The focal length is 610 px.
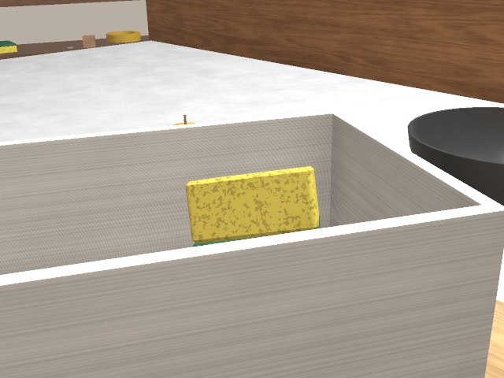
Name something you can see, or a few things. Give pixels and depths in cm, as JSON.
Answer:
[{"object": "sponge", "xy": [252, 205], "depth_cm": 30.9}]

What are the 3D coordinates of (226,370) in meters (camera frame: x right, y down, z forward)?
(-0.011, 0.081, 0.272)

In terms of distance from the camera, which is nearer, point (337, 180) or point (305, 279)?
point (305, 279)

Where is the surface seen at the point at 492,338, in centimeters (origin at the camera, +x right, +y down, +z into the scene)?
(15.5, 9.6, 38.9)

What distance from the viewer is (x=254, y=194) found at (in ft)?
1.01

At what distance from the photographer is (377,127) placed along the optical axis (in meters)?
0.85

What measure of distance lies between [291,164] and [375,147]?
0.08 m

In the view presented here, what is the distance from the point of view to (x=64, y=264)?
43.7 cm

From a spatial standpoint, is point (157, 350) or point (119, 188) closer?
point (157, 350)

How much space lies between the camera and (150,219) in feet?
1.45

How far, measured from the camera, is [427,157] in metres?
0.54

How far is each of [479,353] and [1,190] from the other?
312mm

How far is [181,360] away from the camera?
263 millimetres

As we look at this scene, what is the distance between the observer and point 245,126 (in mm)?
438

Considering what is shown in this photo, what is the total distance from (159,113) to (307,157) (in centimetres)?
52.9

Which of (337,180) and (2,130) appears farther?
(2,130)

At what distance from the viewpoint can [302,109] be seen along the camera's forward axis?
0.94m

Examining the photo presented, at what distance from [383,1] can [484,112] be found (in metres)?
0.49
